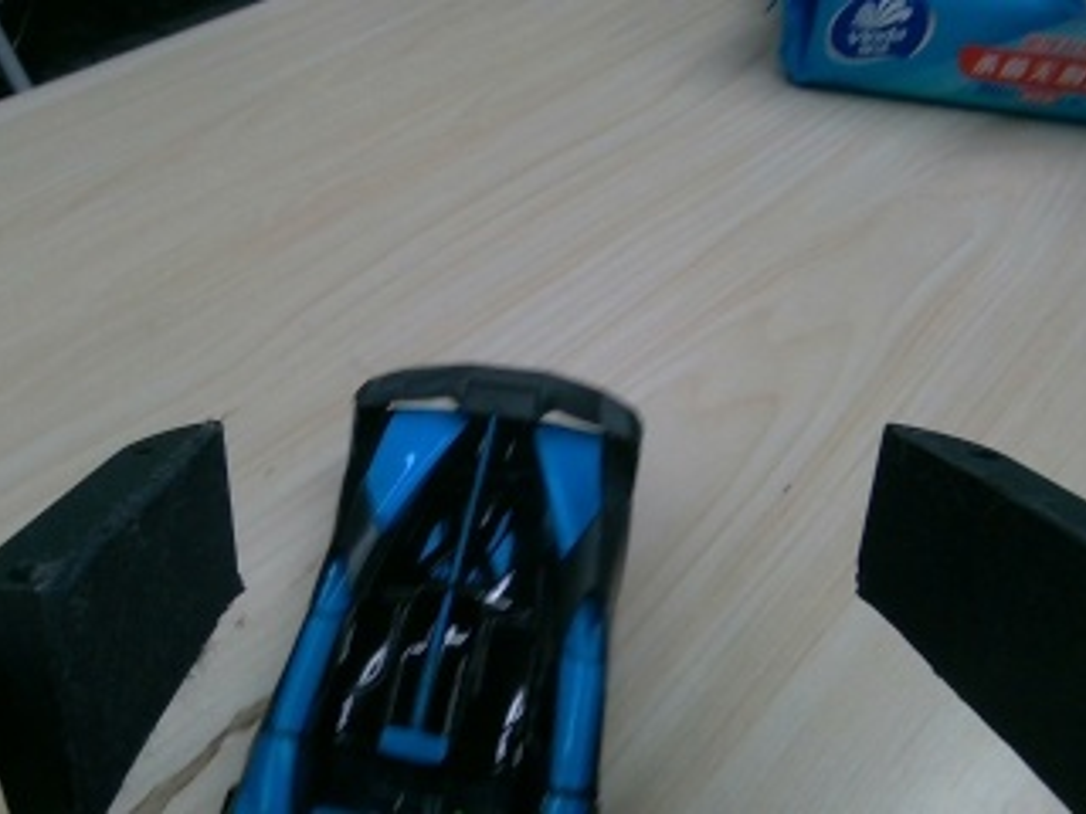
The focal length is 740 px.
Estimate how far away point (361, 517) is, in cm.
16.1
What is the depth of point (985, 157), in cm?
28.2
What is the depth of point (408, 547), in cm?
15.5
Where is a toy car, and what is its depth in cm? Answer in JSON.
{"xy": [436, 717], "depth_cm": 13.2}
